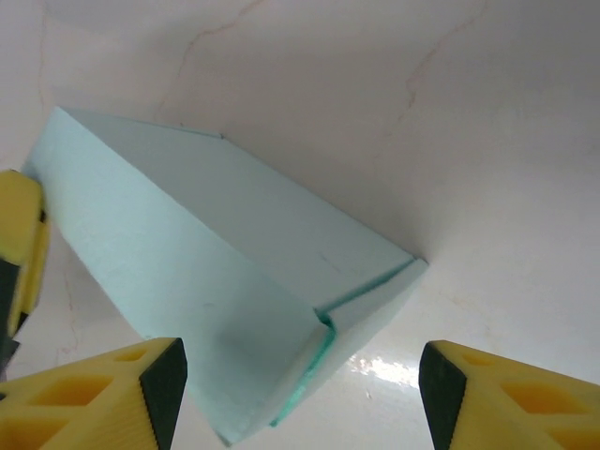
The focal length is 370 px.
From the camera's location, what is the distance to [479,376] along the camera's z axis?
0.070 meters

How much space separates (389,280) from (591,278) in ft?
0.262

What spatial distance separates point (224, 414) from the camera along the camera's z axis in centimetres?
10.3

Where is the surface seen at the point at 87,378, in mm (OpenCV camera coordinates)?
(-41, 30, 71)

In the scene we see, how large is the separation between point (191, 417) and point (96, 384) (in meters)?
0.252

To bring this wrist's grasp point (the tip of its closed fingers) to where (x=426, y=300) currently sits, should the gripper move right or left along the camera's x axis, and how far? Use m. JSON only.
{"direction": "right", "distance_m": 0.061}

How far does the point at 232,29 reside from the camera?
0.226 metres

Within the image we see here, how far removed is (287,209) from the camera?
16.1cm

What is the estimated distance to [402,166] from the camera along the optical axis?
17.8cm

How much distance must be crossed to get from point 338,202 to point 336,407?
119mm

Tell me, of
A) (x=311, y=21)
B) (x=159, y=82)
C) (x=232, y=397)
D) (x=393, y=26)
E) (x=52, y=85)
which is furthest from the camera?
(x=52, y=85)

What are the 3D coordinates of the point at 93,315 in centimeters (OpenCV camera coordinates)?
(-19.8, 8.7, 35.3)

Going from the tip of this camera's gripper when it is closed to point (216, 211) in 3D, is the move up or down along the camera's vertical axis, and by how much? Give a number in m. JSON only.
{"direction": "up", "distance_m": 0.038}

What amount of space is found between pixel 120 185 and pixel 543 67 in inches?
6.62

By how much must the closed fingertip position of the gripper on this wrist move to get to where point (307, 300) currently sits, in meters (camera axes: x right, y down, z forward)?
(0.001, -0.014, 0.002)

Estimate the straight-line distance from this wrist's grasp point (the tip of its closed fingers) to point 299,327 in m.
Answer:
0.008

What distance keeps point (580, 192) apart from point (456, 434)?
11.7 cm

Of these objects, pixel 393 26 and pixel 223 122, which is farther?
pixel 223 122

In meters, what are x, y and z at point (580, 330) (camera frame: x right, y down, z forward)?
(0.113, 0.042, 0.146)

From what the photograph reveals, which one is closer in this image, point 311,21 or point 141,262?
point 141,262

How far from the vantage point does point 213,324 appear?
0.106m

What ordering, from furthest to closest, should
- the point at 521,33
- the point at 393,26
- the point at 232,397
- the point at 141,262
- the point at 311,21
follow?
the point at 311,21 > the point at 393,26 > the point at 521,33 > the point at 141,262 > the point at 232,397

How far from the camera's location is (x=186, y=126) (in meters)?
0.257

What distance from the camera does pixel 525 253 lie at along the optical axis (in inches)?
6.07

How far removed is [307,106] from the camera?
0.668 ft

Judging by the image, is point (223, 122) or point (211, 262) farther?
point (223, 122)

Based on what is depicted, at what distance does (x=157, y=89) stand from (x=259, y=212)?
0.182m
